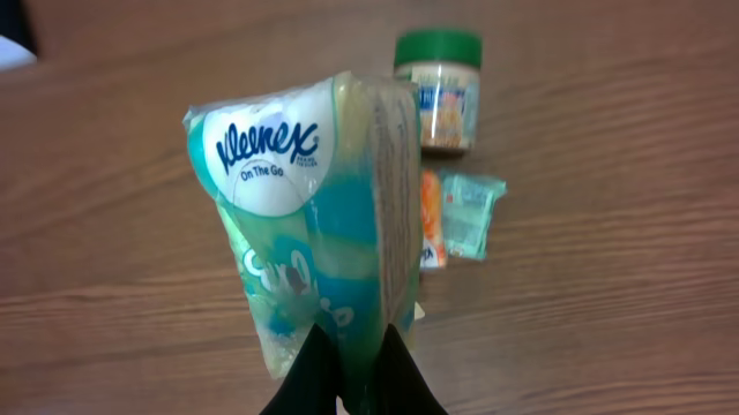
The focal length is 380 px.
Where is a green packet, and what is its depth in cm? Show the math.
Location: (473, 191)
Edges: (463, 256), (473, 175)
Size in the image = sqrt((473 - 463)**2 + (256 - 175)**2) = 82 px
Actual size ~ 6.7 cm
Distance from the camera = focal length * actual size / size in the image = 380 * 6.7 / 82 = 31.0 cm
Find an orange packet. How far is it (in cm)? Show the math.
Location: (434, 251)
Edges: (433, 172), (433, 268)
Size in the image = 268 - 172 = 96 px
Actual size ~ 7.4 cm
Distance from the camera = focal length * actual size / size in the image = 380 * 7.4 / 96 = 29.3 cm
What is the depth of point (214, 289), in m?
0.367
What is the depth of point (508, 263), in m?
0.338
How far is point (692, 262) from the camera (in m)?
0.324
